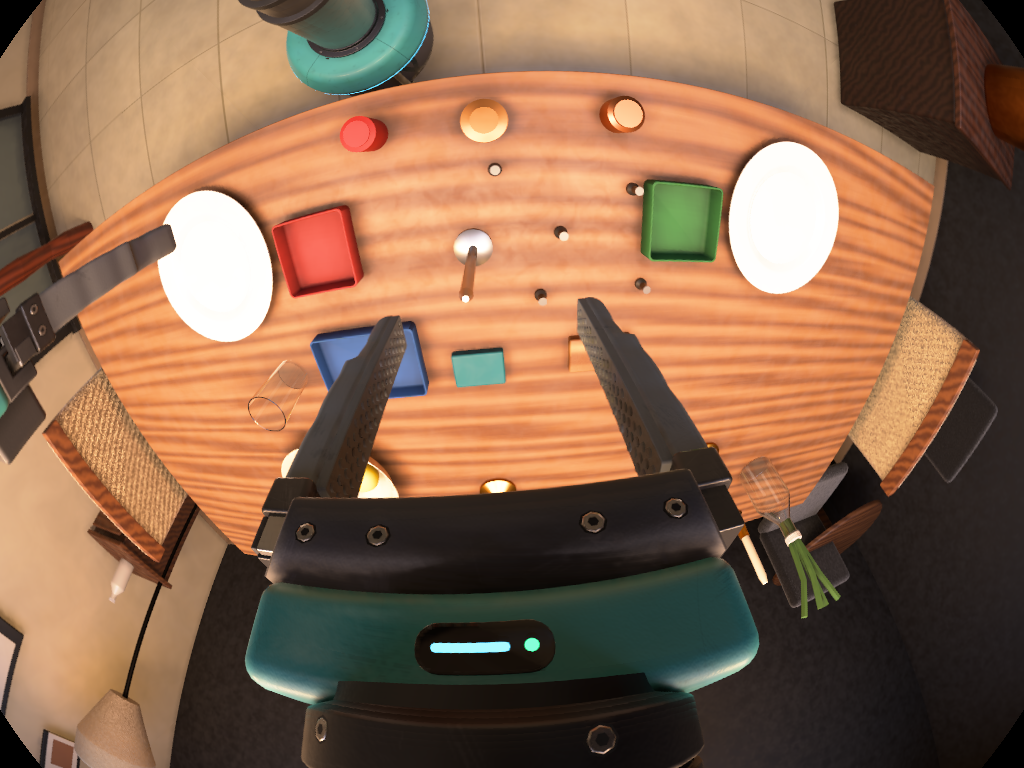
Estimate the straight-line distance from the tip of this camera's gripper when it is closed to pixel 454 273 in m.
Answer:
0.35

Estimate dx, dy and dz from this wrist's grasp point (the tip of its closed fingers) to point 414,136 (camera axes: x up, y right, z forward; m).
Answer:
(0.277, -0.110, 0.204)

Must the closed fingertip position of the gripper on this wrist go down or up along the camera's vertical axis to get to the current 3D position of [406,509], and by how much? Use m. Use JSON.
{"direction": "down", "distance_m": 0.051}

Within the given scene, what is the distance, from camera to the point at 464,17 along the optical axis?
0.72 metres

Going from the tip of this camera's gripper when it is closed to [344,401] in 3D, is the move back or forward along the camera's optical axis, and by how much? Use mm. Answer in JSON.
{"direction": "back", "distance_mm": 59}

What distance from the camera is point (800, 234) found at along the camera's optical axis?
445 mm

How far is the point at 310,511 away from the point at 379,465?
65.0 cm

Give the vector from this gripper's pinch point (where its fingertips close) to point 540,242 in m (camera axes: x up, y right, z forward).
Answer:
(0.161, 0.049, 0.299)

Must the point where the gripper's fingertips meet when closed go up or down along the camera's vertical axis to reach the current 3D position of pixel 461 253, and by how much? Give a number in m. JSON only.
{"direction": "up", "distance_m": 0.142}

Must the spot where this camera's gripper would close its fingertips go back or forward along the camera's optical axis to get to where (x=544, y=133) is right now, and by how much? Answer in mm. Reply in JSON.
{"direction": "forward", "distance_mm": 212}

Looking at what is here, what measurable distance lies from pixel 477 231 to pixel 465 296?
0.579 feet

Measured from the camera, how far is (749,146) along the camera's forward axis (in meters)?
0.37

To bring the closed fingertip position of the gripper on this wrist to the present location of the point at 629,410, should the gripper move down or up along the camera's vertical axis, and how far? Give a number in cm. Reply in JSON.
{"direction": "down", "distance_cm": 3.6}

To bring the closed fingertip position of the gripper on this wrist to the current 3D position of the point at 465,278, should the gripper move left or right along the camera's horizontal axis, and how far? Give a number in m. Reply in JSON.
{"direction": "left", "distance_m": 0.035}

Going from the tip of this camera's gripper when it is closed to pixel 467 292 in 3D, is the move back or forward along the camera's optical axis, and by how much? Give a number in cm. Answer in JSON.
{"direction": "forward", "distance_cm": 15.0}

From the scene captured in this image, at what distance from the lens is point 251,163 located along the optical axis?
13.85 inches

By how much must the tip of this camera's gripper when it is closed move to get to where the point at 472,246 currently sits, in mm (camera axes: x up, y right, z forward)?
(147, -40, 277)

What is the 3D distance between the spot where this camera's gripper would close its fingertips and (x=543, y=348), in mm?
403

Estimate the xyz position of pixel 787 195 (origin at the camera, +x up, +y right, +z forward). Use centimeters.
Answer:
(29.8, 43.5, 40.8)
